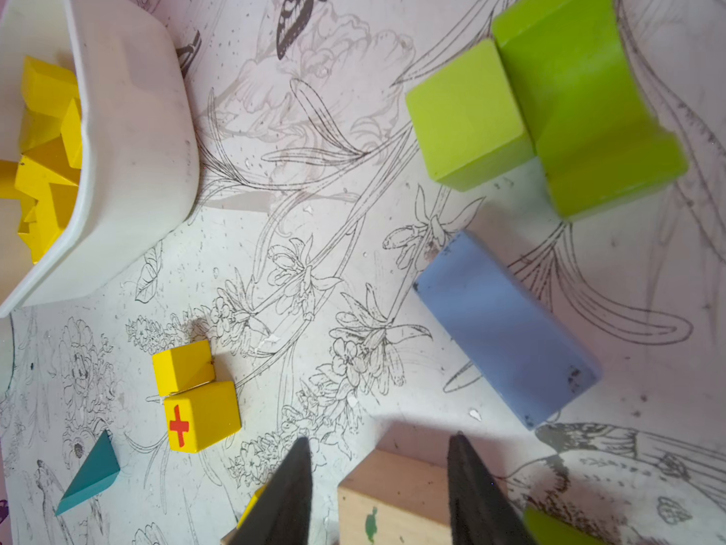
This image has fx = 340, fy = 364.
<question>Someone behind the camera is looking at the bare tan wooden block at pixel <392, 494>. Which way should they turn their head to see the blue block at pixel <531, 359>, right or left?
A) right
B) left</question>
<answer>A</answer>
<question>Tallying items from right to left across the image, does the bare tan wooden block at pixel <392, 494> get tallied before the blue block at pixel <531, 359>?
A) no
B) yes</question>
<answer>A</answer>
